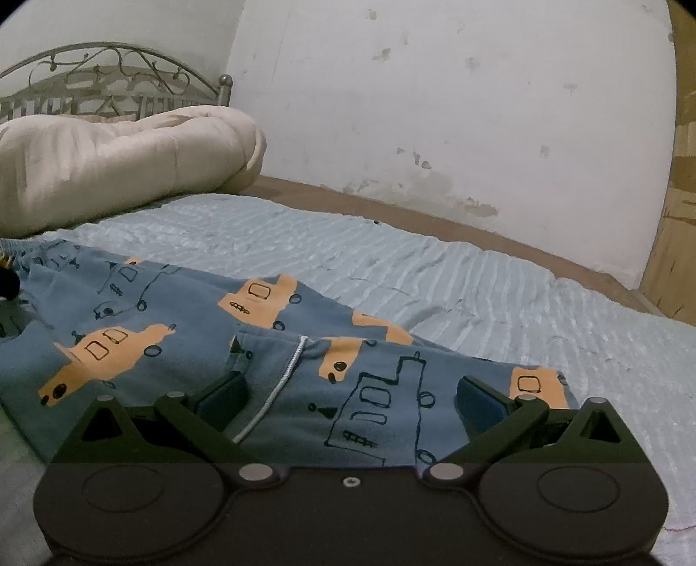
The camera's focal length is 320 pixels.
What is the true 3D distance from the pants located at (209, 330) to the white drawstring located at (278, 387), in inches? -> approximately 2.6 in
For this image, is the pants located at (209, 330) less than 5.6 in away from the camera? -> no
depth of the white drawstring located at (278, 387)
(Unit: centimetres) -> approximately 14.9 cm
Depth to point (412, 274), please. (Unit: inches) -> approximately 14.8 in
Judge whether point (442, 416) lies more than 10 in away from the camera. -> no
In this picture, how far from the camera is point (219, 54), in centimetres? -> approximately 136.1 cm
